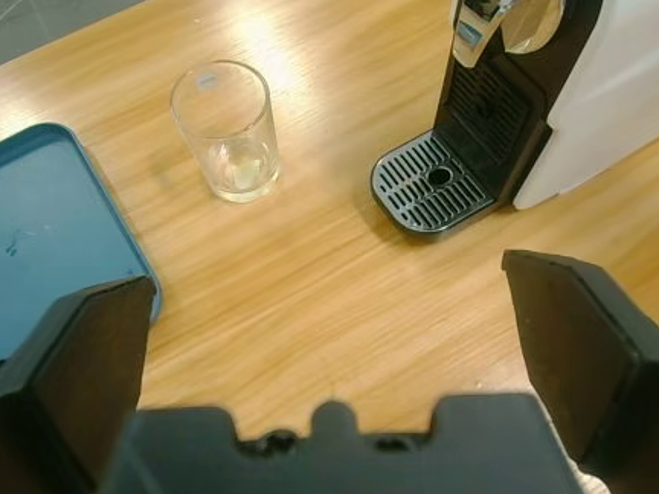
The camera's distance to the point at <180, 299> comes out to 35.8 cm.
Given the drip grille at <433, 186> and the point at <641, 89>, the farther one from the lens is the drip grille at <433, 186>.
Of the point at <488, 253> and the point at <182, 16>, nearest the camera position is the point at <488, 253>.
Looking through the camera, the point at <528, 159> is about 32.0 cm away.
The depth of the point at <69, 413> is 7.6 cm.
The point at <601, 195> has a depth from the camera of 38.7 cm.
